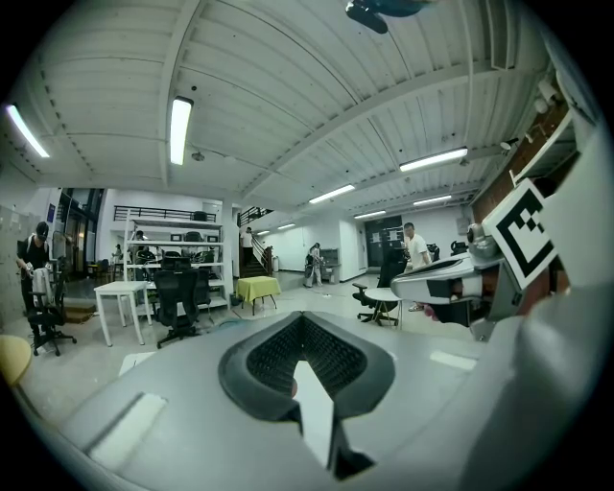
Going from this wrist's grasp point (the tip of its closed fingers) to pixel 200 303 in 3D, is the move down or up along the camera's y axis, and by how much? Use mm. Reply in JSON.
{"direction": "down", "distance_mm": 901}

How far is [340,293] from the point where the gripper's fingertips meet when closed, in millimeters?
3972

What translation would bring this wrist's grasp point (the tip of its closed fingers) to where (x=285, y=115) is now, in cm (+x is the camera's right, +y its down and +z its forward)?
(-24.2, -167.8, 138.2)

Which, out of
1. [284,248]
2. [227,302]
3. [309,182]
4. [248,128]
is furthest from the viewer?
[284,248]

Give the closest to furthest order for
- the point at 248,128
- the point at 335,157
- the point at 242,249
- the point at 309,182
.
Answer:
the point at 248,128 < the point at 335,157 < the point at 309,182 < the point at 242,249

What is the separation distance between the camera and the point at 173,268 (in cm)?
120.0

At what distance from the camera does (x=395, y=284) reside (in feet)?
0.510

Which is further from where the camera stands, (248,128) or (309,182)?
(309,182)

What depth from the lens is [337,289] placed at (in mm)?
4235

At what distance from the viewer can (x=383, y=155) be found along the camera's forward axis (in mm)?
2316

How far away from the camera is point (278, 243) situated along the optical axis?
661.1cm

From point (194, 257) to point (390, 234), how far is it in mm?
6494

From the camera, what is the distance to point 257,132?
1733 mm

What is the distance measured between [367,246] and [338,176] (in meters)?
3.869

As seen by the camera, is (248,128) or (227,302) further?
(227,302)

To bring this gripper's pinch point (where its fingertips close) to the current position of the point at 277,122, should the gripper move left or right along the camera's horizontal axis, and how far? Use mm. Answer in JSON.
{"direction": "left", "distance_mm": 355}

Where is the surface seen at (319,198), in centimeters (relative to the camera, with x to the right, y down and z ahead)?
(38.0, -104.7, 331.6)

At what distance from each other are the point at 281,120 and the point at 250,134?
0.513 meters

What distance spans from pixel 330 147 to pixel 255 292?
2.873m

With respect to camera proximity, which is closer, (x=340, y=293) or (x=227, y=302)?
(x=227, y=302)

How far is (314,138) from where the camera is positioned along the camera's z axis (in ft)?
5.972

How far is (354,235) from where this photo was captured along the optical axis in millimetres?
5741

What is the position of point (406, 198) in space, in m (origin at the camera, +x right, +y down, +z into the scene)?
(3.457, -1.498, 4.177)

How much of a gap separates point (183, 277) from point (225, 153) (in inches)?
80.71

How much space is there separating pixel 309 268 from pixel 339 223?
6.282 ft

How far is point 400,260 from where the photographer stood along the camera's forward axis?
1.571 m

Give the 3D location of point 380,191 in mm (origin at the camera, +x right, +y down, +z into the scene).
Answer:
(2288, -1528, 3901)
